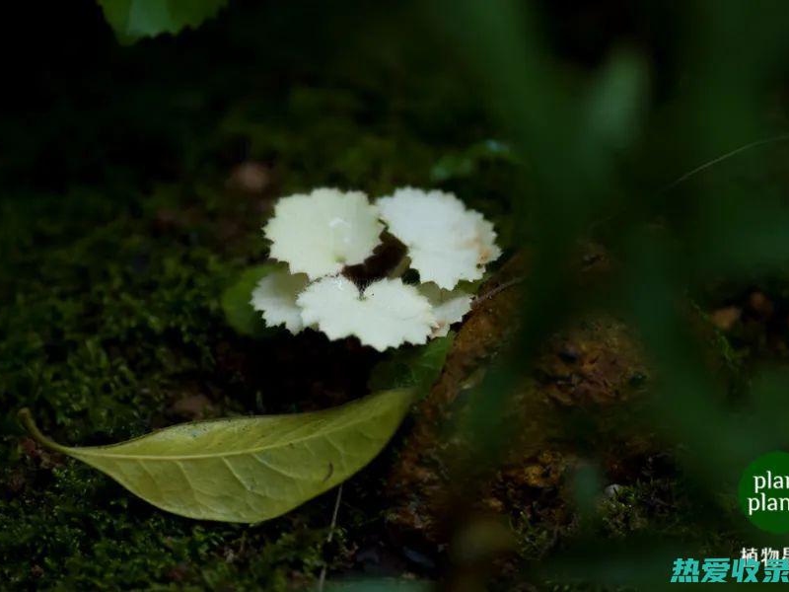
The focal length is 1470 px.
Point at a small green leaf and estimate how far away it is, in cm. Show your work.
Position in the image: (247, 459)
Endpoints: (42, 443), (391, 436)
Span in the image = sqrt((391 - 42)^2 + (443 - 436)^2) = 349 px
Real span ≈ 7.3 cm
Distance = focal length * real span / span in the image = 1470 * 7.3 / 349 = 30.7 cm
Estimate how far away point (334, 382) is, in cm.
33.7
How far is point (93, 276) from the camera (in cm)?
38.1
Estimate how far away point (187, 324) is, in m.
0.358
